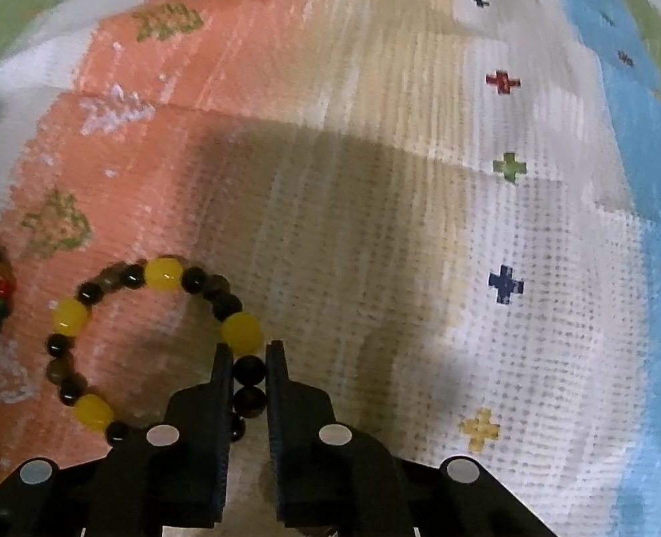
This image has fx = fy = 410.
Would you say the spot at pixel [14, 174] is behind the spot at pixel [546, 464], depth-wise, from the camera's view?
[A] Yes
[B] No
A
From where the camera sits, does the spot at pixel [348, 246] lie nearer than the spot at pixel [94, 478]?
[A] No
[B] Yes
A
How much distance separates the camera from the spot at pixel [370, 228]?
[A] 0.159 m
[B] 0.020 m
[C] 0.079 m
[D] 0.040 m
A
What's the depth to the spot at pixel [344, 382]?
[A] 0.137 m
[B] 0.218 m
A
Work out how far the spot at pixel [402, 378] is from the camera's viewpoint.
[A] 0.257 m
[B] 0.139 m
B
